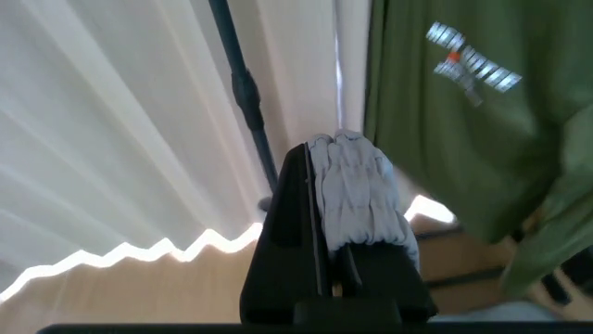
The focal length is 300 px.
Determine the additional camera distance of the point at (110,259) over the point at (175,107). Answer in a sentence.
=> The point at (110,259) is farther from the camera than the point at (175,107) by 60.9 centimetres.
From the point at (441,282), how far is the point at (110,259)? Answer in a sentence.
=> The straight-line distance between the point at (441,282) and the point at (110,259) is 123.4 centimetres.
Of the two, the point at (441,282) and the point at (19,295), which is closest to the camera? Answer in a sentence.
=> In the comparison between the point at (441,282) and the point at (19,295), the closer to the camera is the point at (441,282).
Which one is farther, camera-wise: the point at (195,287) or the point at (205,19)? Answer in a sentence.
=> Between the point at (205,19) and the point at (195,287), the one that lies farther from the camera is the point at (195,287).
